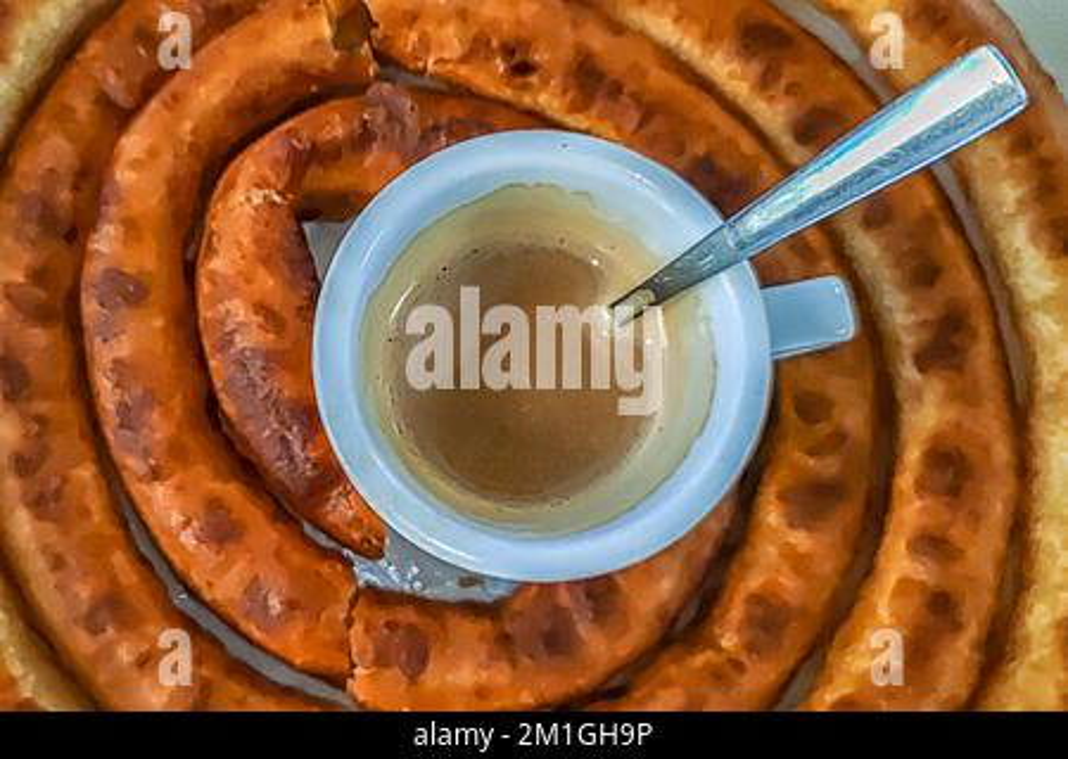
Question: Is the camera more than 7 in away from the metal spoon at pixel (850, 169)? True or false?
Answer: true

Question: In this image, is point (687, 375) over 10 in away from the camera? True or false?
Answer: true

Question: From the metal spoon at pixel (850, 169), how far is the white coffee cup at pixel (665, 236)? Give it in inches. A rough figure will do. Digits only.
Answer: 2

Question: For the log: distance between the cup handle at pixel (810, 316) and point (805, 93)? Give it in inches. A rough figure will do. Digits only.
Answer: 2

